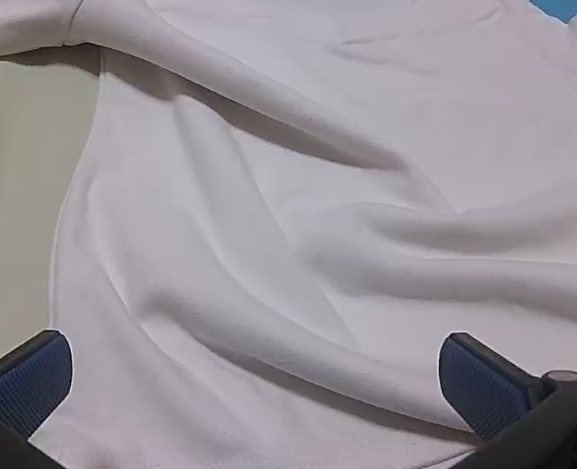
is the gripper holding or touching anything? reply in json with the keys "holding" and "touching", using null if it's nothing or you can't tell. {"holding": null, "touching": null}
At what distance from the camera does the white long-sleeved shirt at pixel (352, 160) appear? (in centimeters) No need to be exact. 33 centimetres.
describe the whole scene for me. a white piece of clothing with lots of soft folds covers most of the view, lying on a pale greenish surface that shows along the left side. two dark gripper fingers with bluish ridged pads poke in at the lower left and lower right. there are small bits of blue at the top right.
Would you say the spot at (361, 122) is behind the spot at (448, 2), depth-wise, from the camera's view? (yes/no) No.
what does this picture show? a wrinkled white garment, probably a shirt, spread out on a pale surface beneath a gripper.
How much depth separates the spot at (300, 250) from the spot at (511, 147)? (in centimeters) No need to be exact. 8 centimetres.
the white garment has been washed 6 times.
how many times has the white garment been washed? 6 times
